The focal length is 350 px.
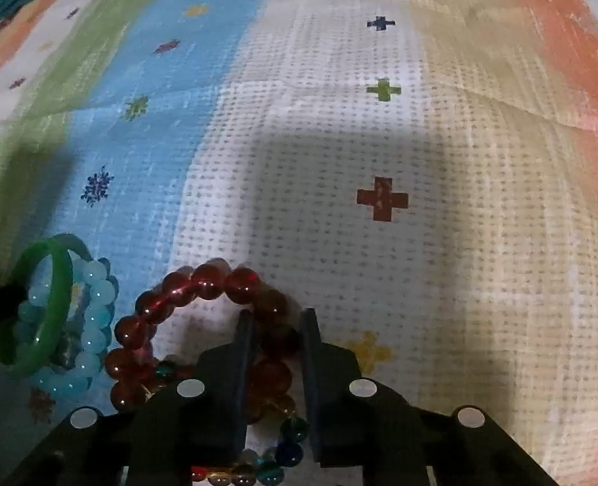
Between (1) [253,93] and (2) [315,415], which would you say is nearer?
(2) [315,415]

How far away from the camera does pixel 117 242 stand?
0.146 meters

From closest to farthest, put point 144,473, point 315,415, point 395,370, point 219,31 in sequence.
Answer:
point 144,473, point 315,415, point 395,370, point 219,31

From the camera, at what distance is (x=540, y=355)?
10.1 centimetres

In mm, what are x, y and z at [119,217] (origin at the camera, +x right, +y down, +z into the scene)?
(-85, -12, 150)

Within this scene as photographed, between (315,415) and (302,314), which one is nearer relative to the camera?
(315,415)

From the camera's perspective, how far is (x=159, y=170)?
6.17 inches

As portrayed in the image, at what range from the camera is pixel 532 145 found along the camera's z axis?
0.133m

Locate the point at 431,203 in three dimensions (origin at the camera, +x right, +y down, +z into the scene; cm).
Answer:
(5.2, -1.5, 13.0)

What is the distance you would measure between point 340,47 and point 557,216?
141 millimetres

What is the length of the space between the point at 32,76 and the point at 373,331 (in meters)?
0.354

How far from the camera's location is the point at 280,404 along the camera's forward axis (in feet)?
0.362

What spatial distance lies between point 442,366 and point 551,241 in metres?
0.069

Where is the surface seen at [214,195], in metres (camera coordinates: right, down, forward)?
(-0.036, -0.020, 0.145)

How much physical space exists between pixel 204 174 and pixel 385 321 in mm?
98

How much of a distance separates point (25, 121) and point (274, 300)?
0.252 metres

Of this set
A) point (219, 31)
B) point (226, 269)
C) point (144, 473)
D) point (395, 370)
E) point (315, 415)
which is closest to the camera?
point (144, 473)

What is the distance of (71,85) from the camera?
209 millimetres

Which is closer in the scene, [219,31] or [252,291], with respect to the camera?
[252,291]

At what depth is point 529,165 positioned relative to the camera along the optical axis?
129mm

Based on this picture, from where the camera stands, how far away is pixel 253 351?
0.104 metres

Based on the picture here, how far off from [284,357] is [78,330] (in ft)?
0.310

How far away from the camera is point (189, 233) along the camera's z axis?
0.140 metres
